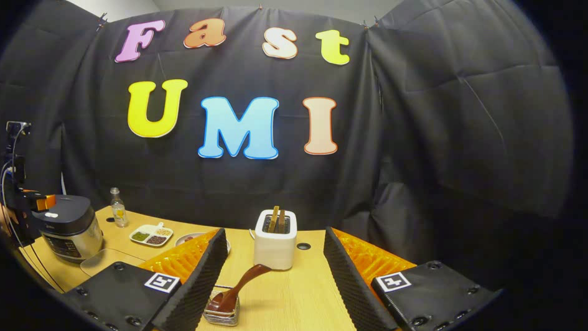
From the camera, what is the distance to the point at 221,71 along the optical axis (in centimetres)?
78.7

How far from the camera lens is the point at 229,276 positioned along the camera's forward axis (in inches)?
19.15

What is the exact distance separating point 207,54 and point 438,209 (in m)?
1.285

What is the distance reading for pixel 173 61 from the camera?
0.712m

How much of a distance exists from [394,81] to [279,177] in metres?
0.776

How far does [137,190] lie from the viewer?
0.765 m

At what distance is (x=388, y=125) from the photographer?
0.902 m

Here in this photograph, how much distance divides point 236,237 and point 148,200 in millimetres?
502

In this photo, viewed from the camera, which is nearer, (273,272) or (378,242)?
(273,272)

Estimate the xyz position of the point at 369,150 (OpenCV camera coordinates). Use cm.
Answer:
(37.3, -7.8, 93.1)

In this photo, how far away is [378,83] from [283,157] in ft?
2.253

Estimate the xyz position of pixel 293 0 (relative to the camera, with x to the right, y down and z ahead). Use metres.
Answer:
(0.048, -1.692, 1.208)

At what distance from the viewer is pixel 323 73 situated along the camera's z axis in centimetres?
89.0

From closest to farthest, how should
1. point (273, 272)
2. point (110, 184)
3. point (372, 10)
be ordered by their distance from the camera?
point (273, 272)
point (110, 184)
point (372, 10)

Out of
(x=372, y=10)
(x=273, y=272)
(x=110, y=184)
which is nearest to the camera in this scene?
(x=273, y=272)

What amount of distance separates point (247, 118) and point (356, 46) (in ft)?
2.603

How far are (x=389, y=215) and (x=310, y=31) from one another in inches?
45.33

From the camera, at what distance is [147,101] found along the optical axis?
0.706 metres

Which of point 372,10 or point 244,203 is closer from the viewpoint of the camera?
point 244,203

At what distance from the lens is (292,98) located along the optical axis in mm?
872

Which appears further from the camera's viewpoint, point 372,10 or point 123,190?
point 372,10

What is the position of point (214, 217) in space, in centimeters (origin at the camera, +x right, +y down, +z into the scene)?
(-36.9, 29.0, 87.1)

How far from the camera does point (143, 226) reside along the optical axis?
0.649 metres
